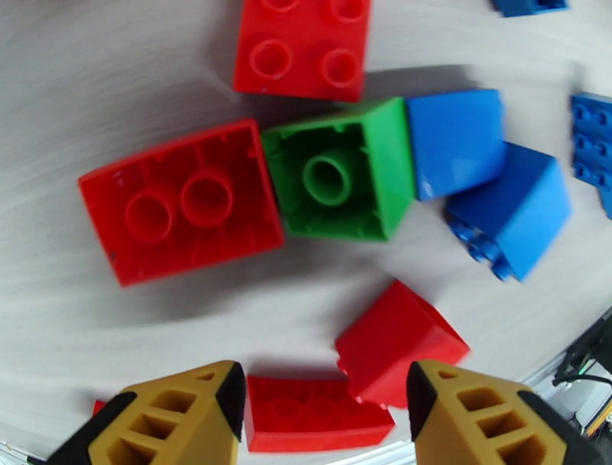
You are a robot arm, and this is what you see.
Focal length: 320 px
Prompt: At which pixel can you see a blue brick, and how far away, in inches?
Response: (454, 141), 3.5 in

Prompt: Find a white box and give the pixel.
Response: Not found.

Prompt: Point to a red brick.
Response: (179, 203)

